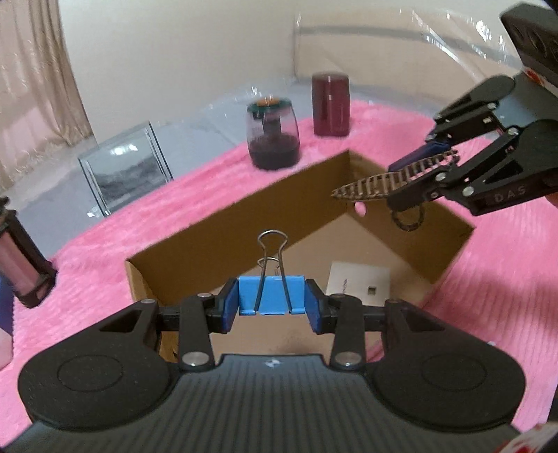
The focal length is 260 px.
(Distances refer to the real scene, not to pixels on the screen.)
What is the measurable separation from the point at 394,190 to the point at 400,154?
504 millimetres

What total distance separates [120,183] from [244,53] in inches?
40.30

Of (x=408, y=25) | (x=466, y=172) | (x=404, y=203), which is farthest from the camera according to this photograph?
(x=408, y=25)

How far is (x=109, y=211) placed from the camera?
57.1 cm

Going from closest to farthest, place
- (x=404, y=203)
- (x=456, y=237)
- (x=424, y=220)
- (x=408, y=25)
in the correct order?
(x=404, y=203)
(x=456, y=237)
(x=424, y=220)
(x=408, y=25)

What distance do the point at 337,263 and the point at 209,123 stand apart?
79.3 cm

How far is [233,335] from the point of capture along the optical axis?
1.027 ft

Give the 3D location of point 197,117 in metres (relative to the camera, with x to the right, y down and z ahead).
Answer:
(-0.318, -0.443, 1.026)

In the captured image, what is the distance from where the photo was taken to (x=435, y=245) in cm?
28.3

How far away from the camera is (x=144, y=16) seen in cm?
77.1

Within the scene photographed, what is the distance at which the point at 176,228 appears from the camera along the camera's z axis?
476mm

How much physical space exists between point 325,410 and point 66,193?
3.362ft

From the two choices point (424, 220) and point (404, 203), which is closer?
point (404, 203)

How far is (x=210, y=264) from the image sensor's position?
1.081 ft

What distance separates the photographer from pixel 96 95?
2.695 feet

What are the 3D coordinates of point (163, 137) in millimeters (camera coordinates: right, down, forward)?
(-422, -322, 911)

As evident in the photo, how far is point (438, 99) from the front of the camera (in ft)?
2.934

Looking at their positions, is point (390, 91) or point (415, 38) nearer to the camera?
point (415, 38)

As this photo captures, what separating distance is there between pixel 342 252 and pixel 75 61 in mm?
1186

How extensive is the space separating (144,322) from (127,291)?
368mm

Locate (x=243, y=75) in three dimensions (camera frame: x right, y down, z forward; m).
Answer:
(-0.155, -0.779, 1.240)

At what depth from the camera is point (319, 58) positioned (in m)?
1.276

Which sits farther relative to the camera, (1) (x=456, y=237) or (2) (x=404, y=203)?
(1) (x=456, y=237)
